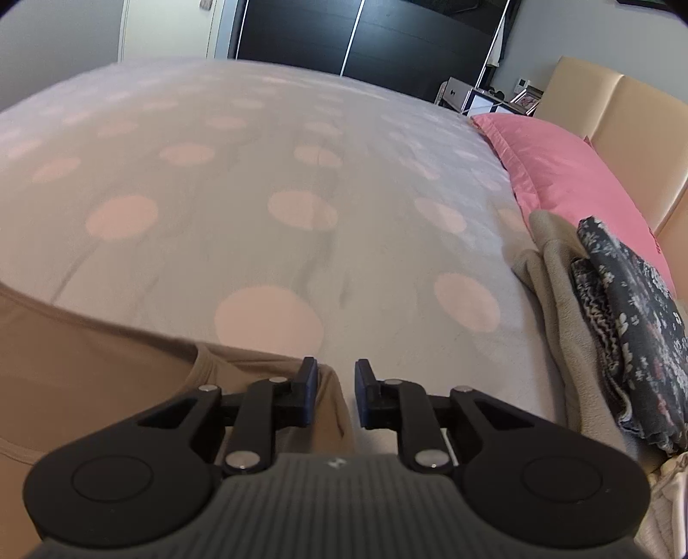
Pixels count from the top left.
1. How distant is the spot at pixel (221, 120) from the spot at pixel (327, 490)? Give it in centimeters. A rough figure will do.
55 cm
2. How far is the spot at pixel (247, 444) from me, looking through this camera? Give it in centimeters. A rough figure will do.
6 cm
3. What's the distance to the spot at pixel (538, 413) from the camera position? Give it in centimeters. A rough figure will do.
21 cm
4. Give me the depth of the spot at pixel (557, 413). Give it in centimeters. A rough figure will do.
21 cm
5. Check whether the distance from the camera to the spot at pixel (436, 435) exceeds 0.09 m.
no
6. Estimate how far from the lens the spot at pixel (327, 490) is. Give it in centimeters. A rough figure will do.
5 cm
